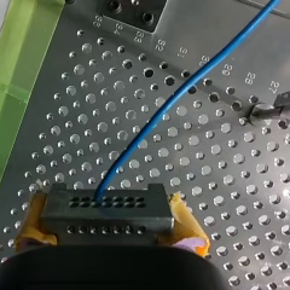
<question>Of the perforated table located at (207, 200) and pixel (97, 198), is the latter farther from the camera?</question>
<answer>no</answer>
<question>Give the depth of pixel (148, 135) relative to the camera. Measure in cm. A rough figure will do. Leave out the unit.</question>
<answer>33</answer>
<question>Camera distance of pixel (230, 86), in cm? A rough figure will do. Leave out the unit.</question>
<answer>32</answer>
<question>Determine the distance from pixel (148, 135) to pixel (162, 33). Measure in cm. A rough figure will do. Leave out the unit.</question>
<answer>9</answer>
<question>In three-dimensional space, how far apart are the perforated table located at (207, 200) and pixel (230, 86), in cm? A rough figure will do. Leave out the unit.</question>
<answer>10</answer>
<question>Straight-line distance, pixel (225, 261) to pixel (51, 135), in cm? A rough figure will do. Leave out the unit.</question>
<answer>19</answer>
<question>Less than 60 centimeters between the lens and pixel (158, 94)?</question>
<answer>yes</answer>
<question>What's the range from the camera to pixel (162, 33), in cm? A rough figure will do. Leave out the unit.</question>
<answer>32</answer>
